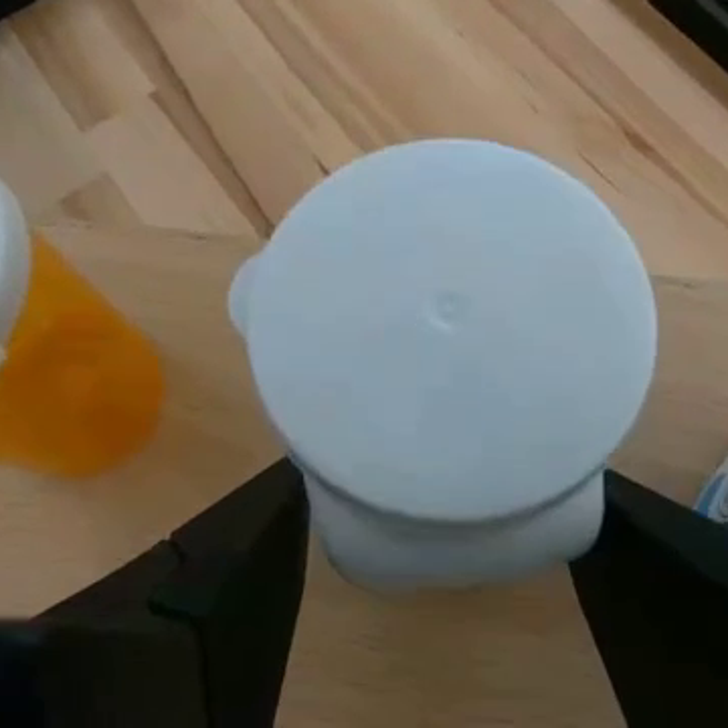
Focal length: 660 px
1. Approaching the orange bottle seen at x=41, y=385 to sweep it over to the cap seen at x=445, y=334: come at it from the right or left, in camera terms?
left
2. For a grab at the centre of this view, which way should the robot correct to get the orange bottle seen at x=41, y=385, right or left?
left
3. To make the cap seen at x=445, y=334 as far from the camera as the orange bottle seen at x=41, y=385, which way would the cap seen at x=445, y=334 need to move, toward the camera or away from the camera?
away from the camera
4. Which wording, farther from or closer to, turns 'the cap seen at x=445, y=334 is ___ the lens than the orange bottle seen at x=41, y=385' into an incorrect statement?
farther from
